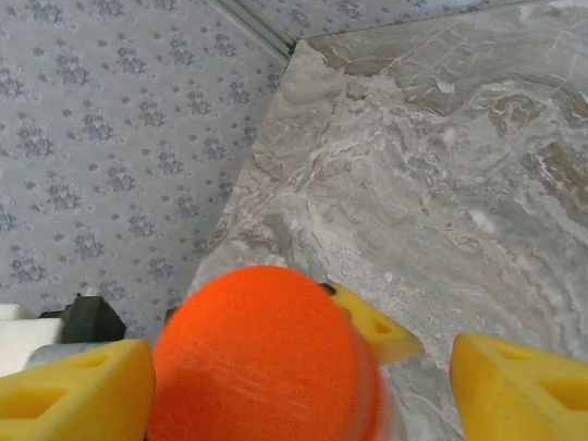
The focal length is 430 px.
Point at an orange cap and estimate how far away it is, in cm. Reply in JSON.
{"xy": [266, 372], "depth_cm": 8.5}
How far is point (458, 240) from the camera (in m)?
0.425
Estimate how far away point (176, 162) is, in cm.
73.5
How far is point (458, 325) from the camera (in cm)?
39.4
